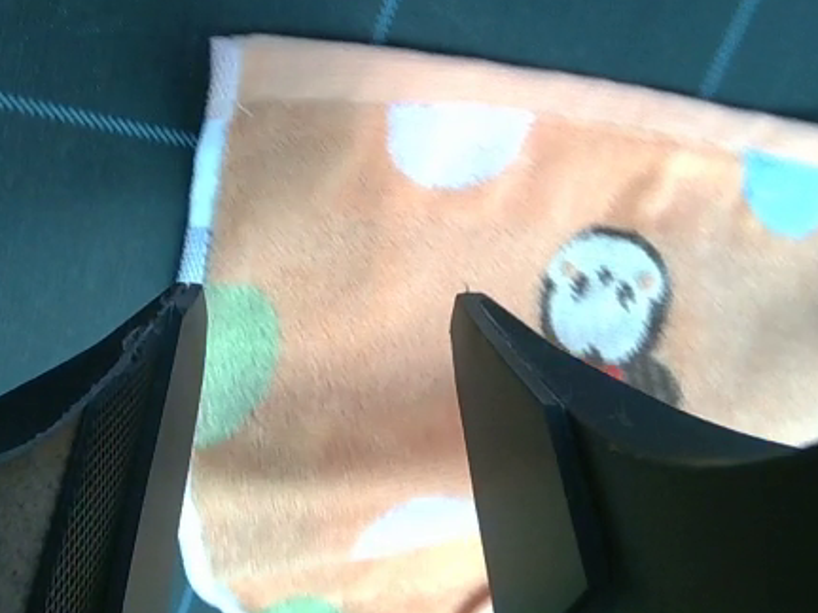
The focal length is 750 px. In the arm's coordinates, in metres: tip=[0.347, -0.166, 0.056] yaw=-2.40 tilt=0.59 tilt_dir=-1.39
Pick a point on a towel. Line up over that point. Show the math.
Towel: at (728, 260)
Spot straight below the gripper: (274, 235)
Gap right in the picture ≈ 0.153 m
Gap up in the picture ≈ -0.030 m
Picture right, in the arm's axes = (cos(yaw), sin(yaw)) = (cos(-2.40), sin(-2.40)) = (-0.737, -0.675)
Picture up, in the arm's axes = (-sin(yaw), cos(yaw)) = (0.675, -0.737)
Move = gap right * picture right + gap up * picture up = 0.153 * (-0.737, -0.675) + (-0.030) * (0.675, -0.737) = (-0.133, -0.081) m
Target = tip + move = (0.347, -0.166) + (-0.133, -0.081) = (0.214, -0.247) m
Distance to move = sqrt((-0.133)^2 + (-0.081)^2) = 0.156 m
Lined up before the move (within 0.02 m)? 0.156 >= 0.02, so no
